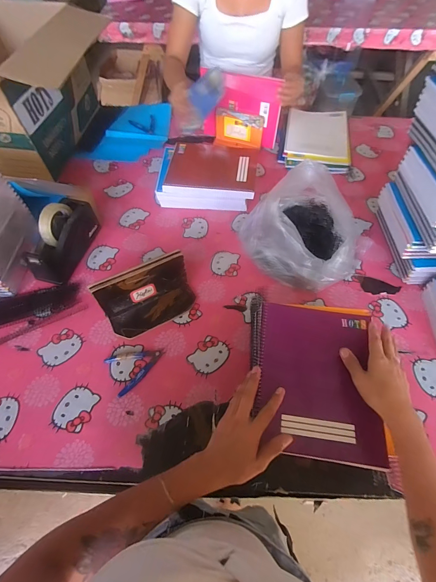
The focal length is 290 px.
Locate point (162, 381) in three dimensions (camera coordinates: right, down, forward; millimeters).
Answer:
(-115, 188, 601)

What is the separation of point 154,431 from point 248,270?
426 millimetres

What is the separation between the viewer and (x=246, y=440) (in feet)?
1.387

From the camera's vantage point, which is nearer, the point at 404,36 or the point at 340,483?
the point at 340,483

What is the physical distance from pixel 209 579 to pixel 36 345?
0.584 metres

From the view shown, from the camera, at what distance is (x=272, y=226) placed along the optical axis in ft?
2.098

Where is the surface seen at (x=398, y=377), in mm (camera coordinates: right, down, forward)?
(269, 130, 424)

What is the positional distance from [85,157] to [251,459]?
3.419 ft

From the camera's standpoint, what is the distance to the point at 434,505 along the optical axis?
33.2 cm

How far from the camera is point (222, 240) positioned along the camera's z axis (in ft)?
2.679

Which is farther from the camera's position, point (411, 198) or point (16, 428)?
point (411, 198)

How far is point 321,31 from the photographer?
69.84 inches

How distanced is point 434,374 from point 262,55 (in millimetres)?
1170

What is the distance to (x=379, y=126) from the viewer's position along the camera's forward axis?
3.721 feet

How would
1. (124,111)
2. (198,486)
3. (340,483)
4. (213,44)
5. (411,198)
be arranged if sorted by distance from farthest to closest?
(124,111) > (213,44) > (411,198) > (340,483) > (198,486)

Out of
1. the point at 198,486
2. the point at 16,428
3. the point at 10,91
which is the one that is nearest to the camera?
the point at 198,486

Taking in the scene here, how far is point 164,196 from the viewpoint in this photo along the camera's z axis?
2.761 ft

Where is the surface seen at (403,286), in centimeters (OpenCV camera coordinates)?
(46.7, -1.0, 72.1)

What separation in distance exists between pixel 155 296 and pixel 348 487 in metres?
0.542

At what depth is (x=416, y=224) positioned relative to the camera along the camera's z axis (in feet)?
2.136

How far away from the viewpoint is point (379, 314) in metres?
0.683

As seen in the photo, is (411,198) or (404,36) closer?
(411,198)

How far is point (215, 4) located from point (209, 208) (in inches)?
26.81
